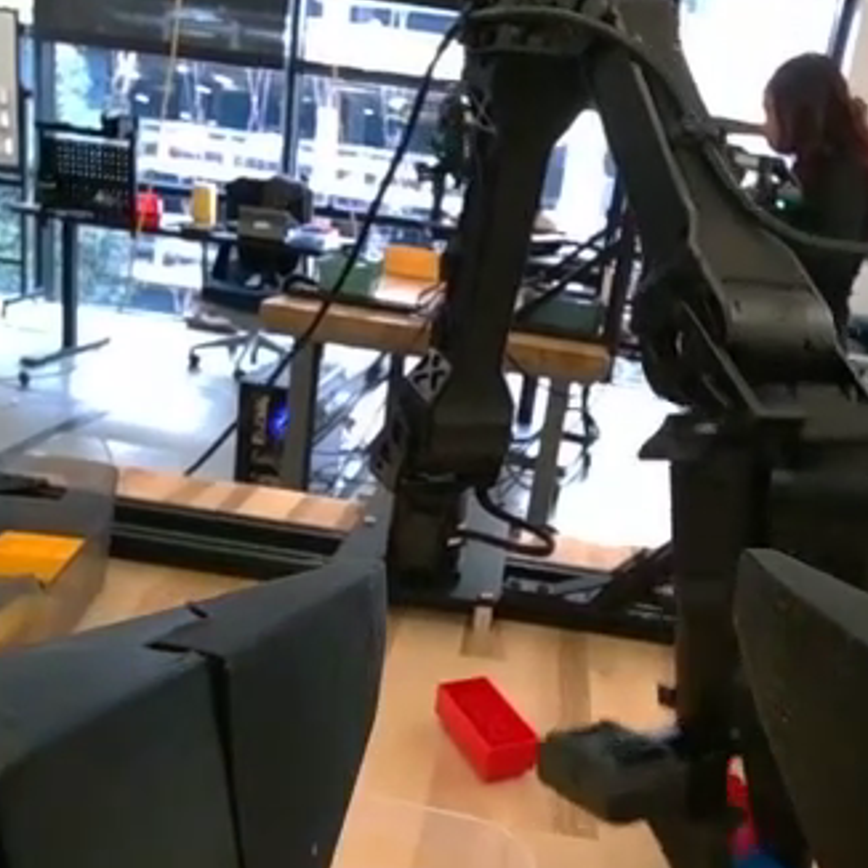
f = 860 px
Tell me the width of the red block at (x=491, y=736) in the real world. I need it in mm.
Approx. 39 millimetres.
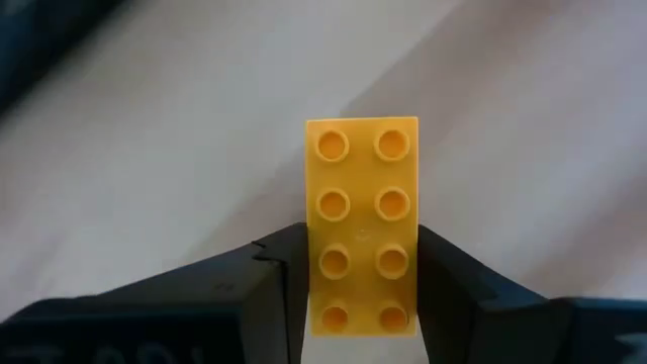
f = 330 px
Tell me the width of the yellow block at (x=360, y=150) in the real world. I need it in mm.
Approx. 32 millimetres.
